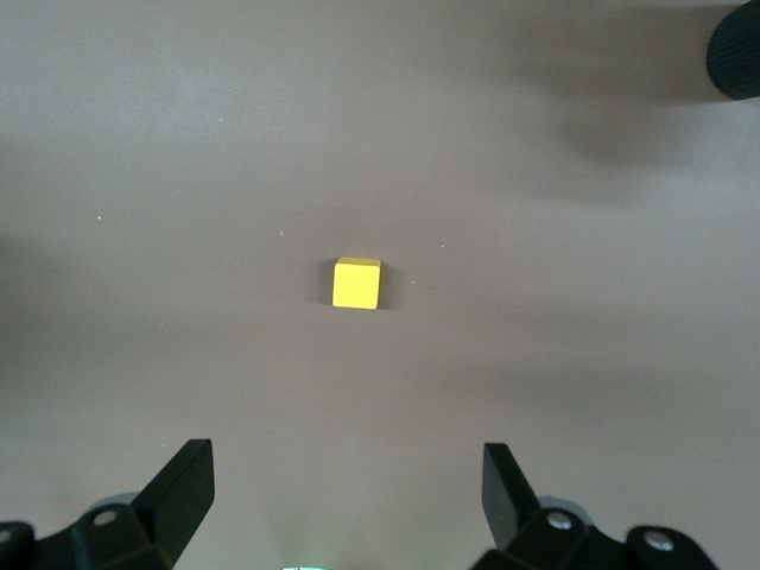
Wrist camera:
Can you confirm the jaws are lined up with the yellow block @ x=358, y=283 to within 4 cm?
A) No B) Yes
B

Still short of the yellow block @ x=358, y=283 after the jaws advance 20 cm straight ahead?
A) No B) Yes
B

